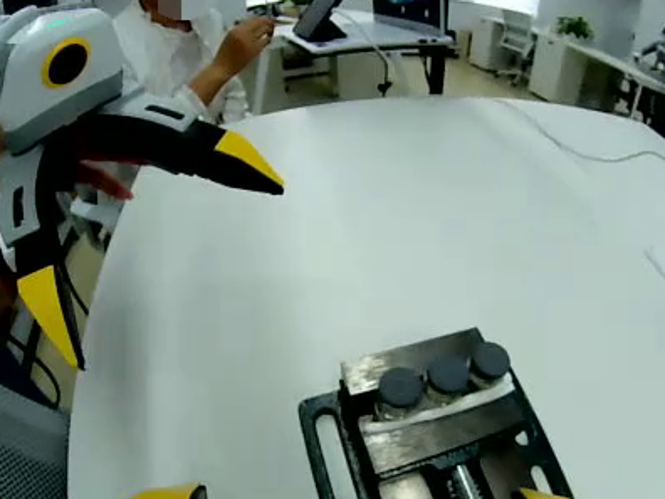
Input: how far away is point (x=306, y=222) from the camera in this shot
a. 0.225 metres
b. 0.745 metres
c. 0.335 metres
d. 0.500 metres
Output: c
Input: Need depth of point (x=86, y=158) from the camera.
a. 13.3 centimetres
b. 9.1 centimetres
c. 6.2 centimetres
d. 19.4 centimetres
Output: d
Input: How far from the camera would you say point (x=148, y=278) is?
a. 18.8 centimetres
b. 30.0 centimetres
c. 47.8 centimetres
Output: b
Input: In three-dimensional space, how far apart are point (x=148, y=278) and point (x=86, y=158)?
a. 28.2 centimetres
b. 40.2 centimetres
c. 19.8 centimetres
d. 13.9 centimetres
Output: d
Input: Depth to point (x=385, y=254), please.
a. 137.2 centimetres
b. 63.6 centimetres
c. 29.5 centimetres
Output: c
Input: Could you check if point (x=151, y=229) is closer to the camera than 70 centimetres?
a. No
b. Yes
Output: b
